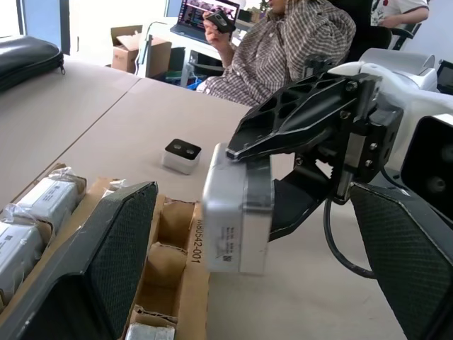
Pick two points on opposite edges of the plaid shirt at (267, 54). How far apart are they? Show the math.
Real size ≈ 48.9 cm
Edge pixels: (204, 88), (346, 13)
Size in pixels = √((346 - 204)² + (88 - 13)²) = 161 px
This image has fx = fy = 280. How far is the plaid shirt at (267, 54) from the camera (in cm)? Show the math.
Distance from the camera = focal length × real size / size in pixels = 280 × 48.9 / 161 = 85.0 cm
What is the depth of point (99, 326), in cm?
6.2
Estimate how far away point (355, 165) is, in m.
0.145
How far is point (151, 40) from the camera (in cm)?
133.2
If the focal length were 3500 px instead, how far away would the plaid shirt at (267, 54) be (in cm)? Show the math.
Distance from the camera = focal length × real size / size in pixels = 3500 × 48.9 / 161 = 1063.0 cm
